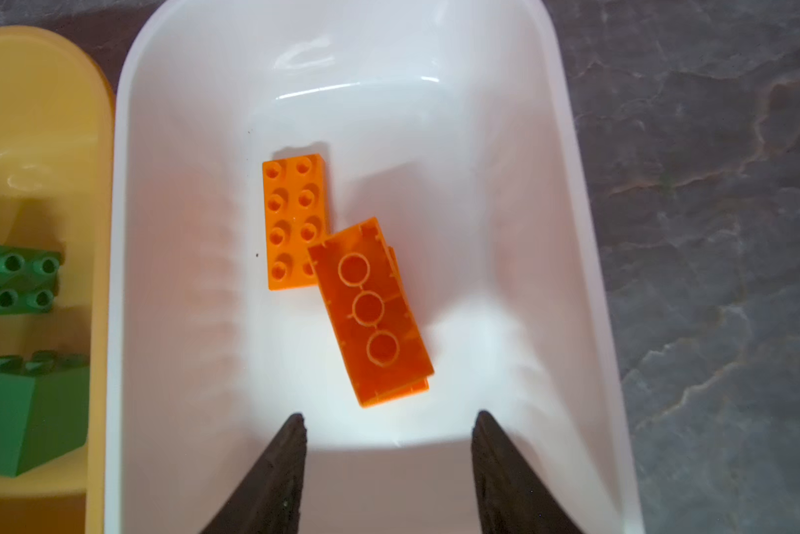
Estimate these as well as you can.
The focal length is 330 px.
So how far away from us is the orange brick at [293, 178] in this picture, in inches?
6.8 inches.
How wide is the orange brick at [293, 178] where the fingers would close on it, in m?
Maybe 0.032 metres.
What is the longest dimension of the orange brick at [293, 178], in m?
Roughly 0.062 metres at its longest.
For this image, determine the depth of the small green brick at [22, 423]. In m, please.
Estimated at 0.143 metres.
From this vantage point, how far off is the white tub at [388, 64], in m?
Roughly 0.174 metres from the viewpoint.
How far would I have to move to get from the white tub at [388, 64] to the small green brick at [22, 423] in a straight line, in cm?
~22.7 centimetres
